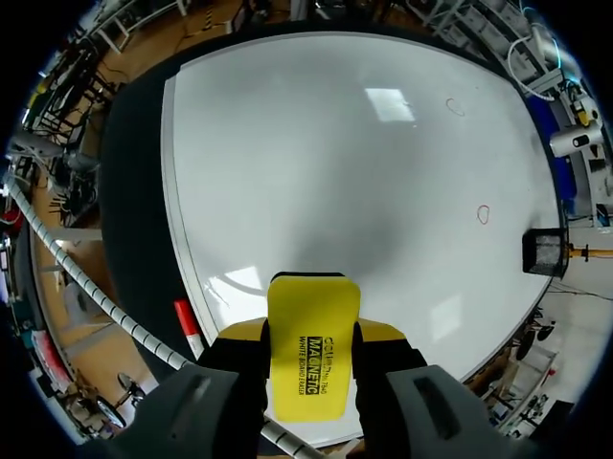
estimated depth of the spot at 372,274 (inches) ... 7.1
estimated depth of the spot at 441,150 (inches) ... 7.5
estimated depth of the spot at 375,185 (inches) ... 7.2
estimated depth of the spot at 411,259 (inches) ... 7.2
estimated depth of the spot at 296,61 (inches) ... 7.0
